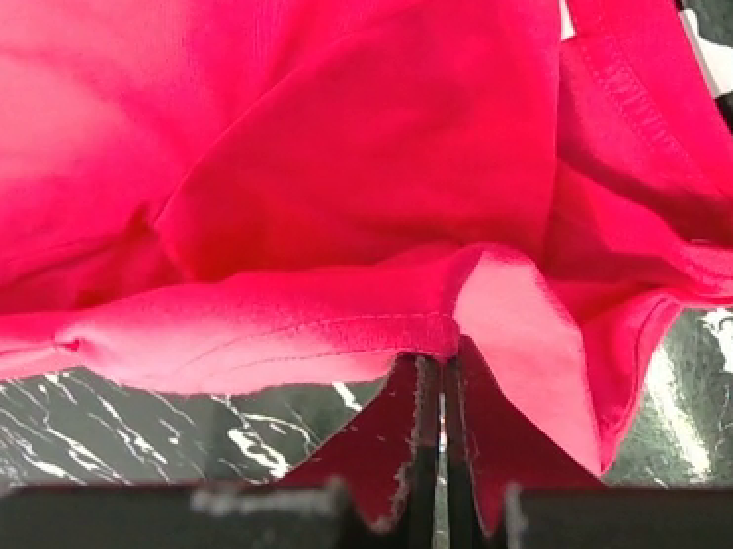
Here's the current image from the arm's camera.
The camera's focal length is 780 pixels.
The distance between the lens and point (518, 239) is 27.6 centimetres.
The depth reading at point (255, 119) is 27.9 centimetres.
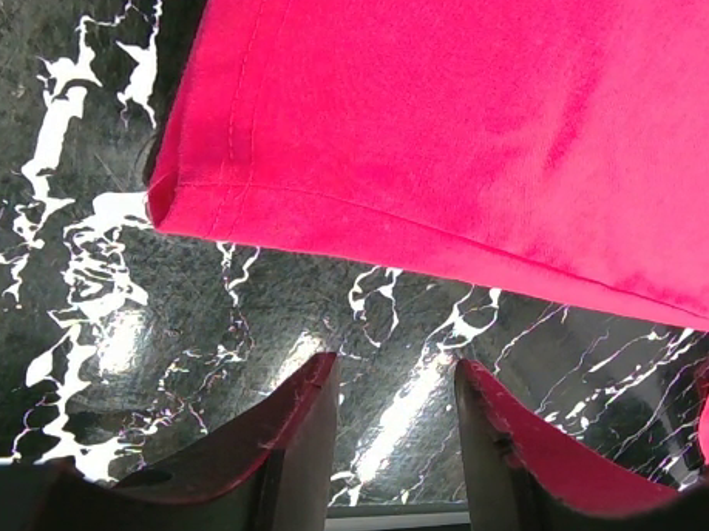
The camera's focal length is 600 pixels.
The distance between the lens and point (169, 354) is 21.6 centimetres.
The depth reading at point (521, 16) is 17.4 centimetres.
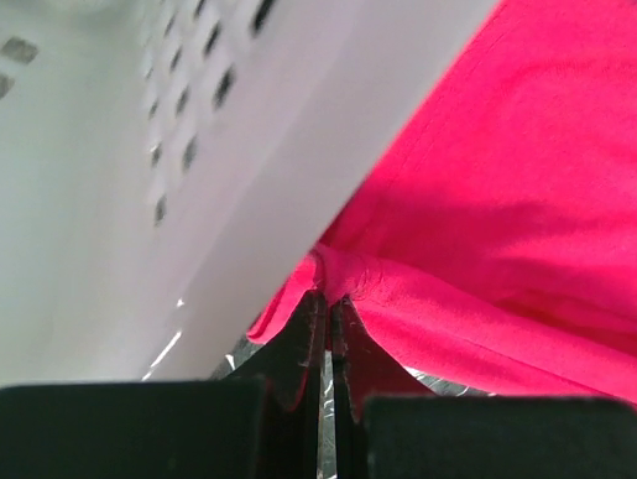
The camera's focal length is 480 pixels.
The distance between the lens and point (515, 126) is 16.5 centimetres.
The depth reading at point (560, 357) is 20.8 centimetres.
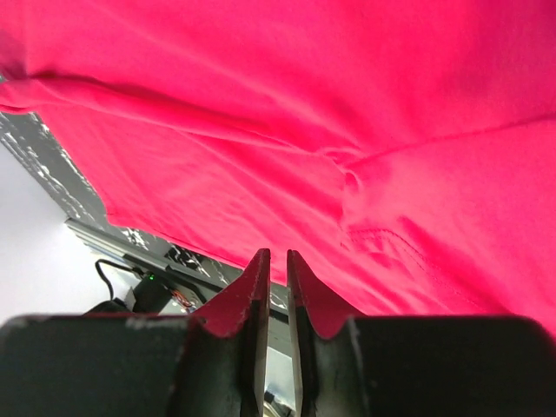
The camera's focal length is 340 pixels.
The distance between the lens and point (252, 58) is 17.3 centimetres.
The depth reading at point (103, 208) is 52.3 centimetres.
